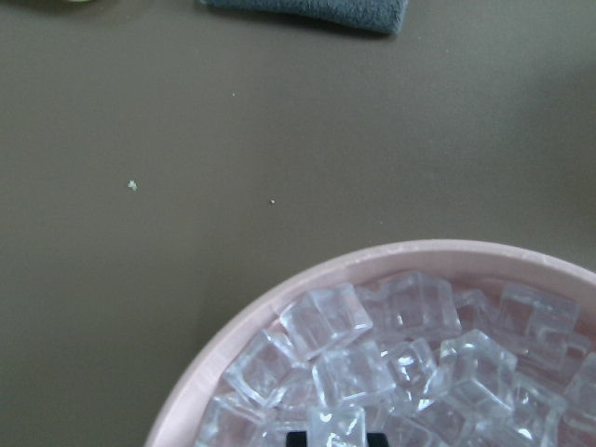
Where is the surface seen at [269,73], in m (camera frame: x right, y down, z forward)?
(-0.018, -0.088, 0.255)

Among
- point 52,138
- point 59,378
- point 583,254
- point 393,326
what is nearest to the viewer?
point 393,326

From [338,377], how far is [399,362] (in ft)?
0.082

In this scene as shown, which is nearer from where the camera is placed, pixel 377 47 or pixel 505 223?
pixel 505 223

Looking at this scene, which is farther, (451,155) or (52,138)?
(52,138)

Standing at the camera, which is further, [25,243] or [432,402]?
[25,243]

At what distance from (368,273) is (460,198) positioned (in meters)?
0.108

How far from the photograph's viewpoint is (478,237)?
0.230 m

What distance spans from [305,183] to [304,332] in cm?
11.0

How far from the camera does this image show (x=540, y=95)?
236 millimetres

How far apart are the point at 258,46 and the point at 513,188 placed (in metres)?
0.167

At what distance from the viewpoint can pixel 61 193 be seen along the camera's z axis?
0.852 ft

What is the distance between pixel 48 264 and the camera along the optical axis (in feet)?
0.836

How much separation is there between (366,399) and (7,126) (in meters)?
0.266

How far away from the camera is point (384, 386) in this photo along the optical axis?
16.9 cm

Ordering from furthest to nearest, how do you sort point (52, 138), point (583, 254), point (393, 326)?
1. point (52, 138)
2. point (583, 254)
3. point (393, 326)

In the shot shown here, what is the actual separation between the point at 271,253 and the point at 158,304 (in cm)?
7.1

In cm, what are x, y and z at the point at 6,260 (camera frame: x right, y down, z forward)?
(-17.6, 2.3, 25.8)

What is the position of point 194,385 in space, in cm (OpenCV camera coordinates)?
(-3.5, 5.4, 14.2)

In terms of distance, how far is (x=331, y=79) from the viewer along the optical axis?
9.85 inches

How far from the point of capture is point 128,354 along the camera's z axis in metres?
0.243

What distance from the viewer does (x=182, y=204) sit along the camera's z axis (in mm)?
251

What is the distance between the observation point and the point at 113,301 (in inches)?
9.75
